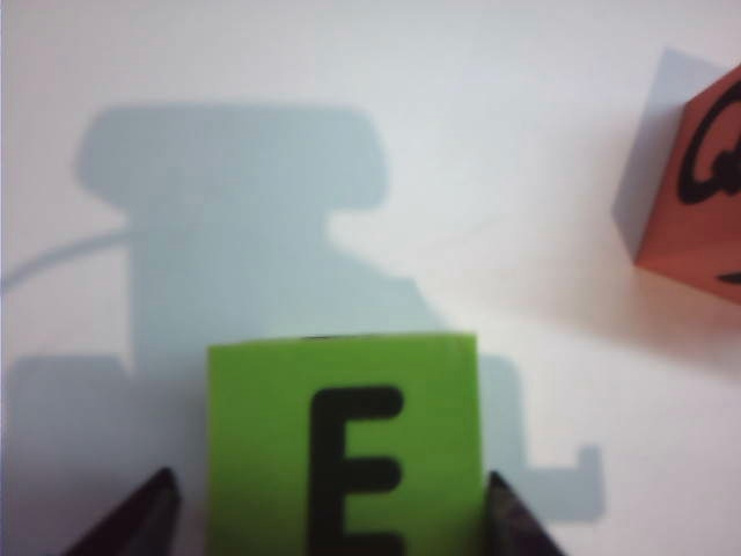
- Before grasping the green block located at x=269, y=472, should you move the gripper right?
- No.
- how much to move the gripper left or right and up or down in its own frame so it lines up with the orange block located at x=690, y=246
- It's 8.1 centimeters right and 2.6 centimeters up in the gripper's frame.
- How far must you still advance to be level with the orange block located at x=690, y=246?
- Roughly 4.8 centimeters.
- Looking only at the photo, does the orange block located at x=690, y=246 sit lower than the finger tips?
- No.
